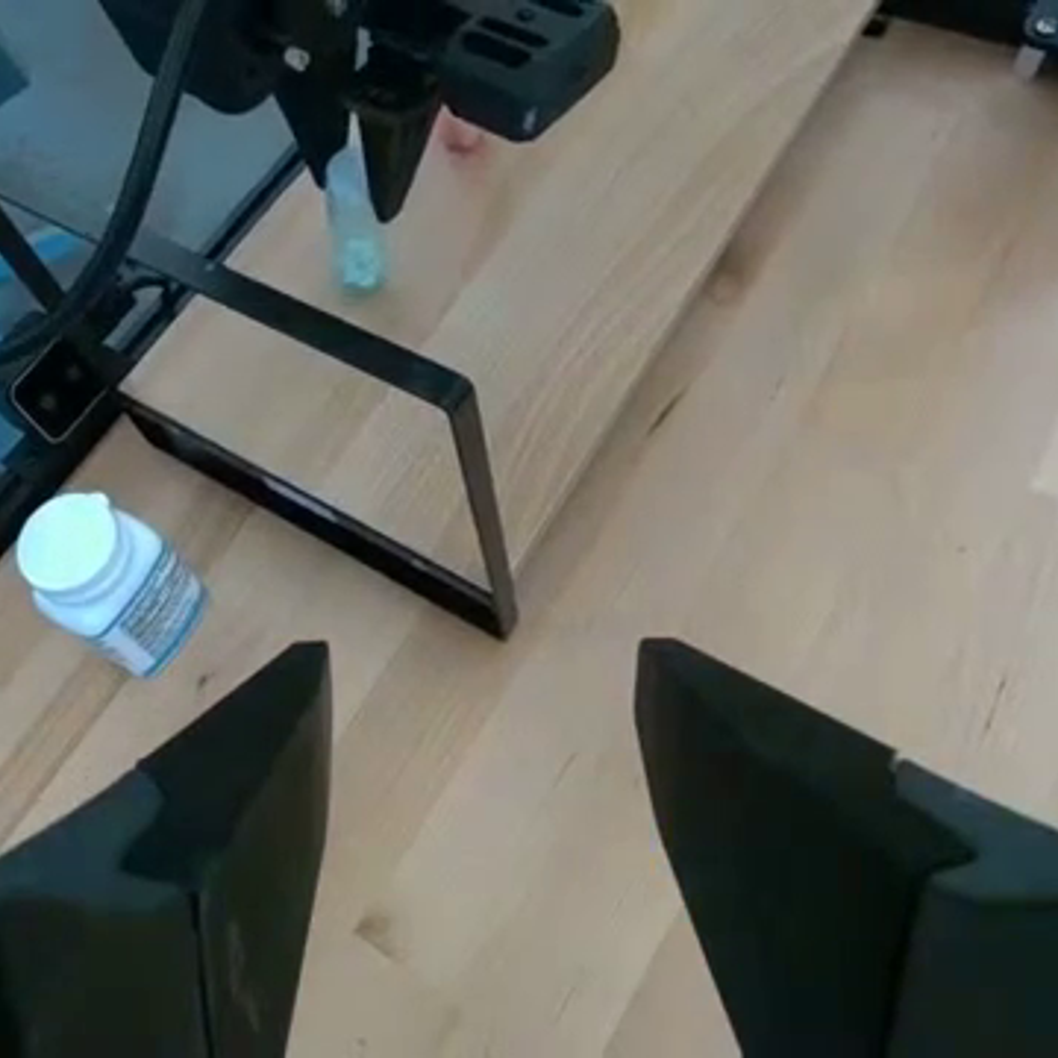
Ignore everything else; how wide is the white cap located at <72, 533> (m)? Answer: 0.037 m
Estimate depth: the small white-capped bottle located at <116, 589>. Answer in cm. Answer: 35.5 cm
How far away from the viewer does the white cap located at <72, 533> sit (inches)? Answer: 13.7 in
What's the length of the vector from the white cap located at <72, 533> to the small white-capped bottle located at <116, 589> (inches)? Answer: 1.0 in
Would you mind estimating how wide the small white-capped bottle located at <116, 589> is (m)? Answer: 0.049 m
